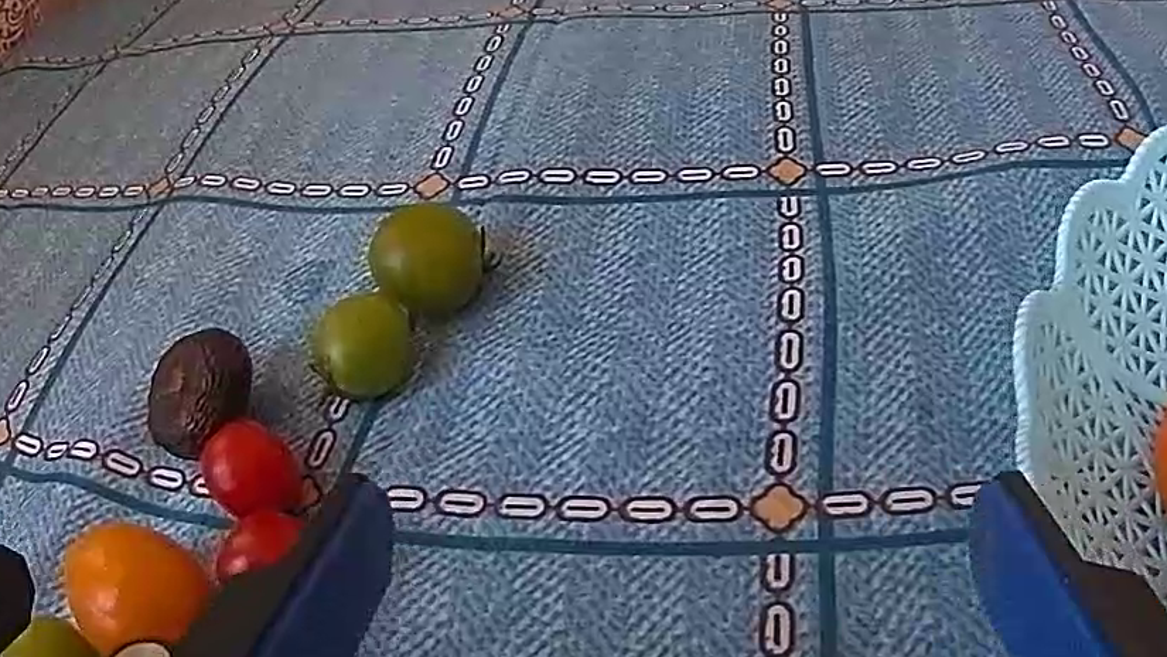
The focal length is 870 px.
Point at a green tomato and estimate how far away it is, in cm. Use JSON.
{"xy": [427, 258], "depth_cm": 24.7}
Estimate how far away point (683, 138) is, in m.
0.315
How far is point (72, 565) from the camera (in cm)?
16.7
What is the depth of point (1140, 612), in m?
0.079
